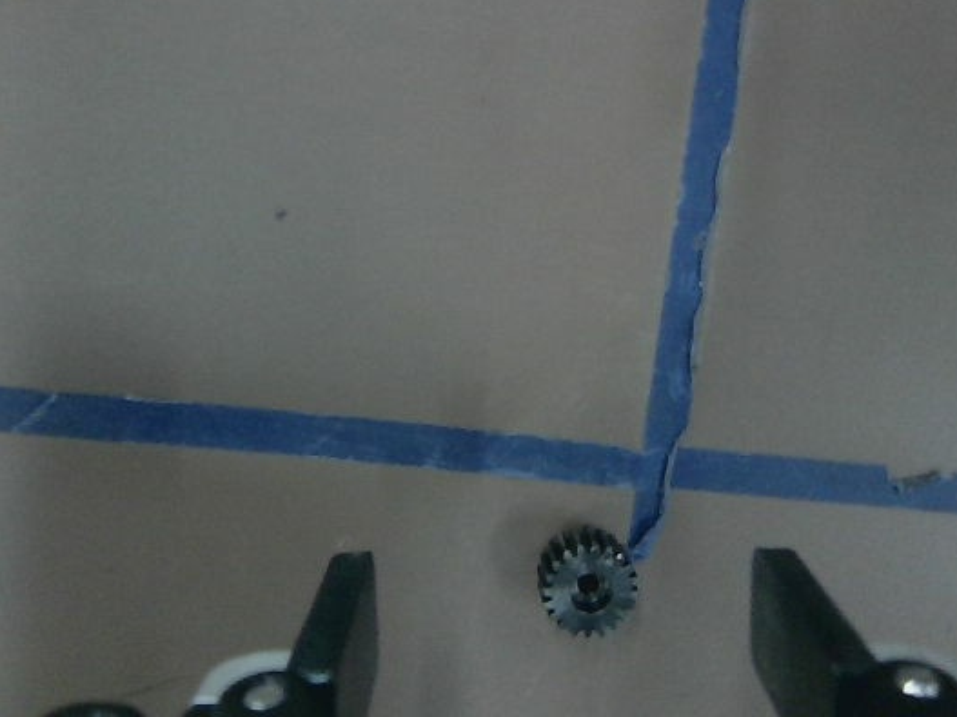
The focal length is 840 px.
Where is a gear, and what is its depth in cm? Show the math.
Position in the image: (585, 567)
Endpoints: (568, 533), (605, 630)
Apparent span = sqrt((605 - 568)^2 + (630 - 533)^2) = 104 px
Physical span: about 2.3 cm
Depth = focal length * physical span / apparent span = 840 * 2.3 / 104 = 18.6 cm
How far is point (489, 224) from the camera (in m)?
0.190
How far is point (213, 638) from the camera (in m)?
0.194
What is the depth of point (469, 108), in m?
0.187
